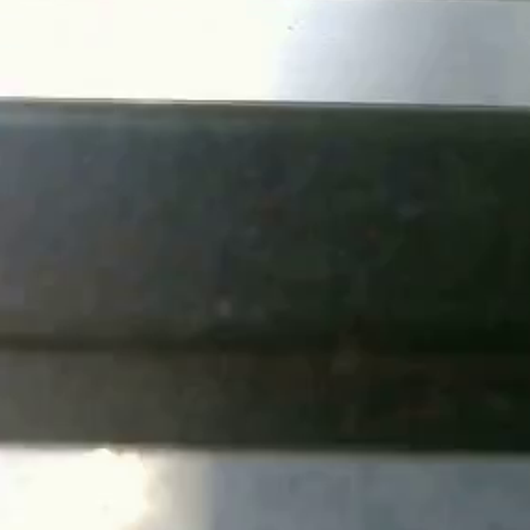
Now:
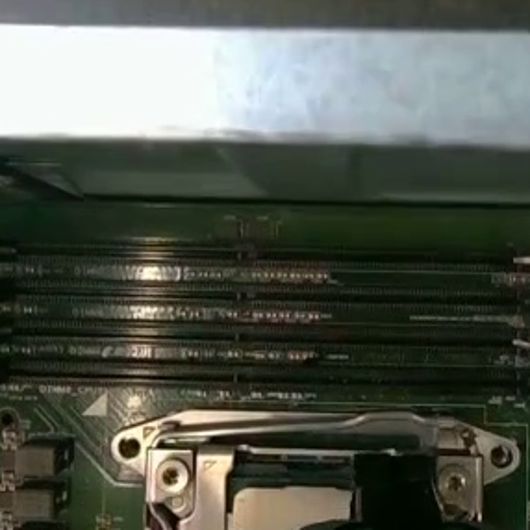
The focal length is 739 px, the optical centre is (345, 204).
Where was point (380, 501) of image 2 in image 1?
out of view
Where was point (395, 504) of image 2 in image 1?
out of view
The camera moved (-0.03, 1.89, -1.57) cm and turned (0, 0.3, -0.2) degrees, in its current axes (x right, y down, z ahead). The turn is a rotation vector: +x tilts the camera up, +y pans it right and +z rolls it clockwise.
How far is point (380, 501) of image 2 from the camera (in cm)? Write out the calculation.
Same point in image 1: out of view, so can't triangulate
Estimated depth ≈ 13.0 cm
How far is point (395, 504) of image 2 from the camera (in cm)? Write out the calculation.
Same point in image 1: out of view, so can't triangulate
Estimated depth ≈ 12.7 cm
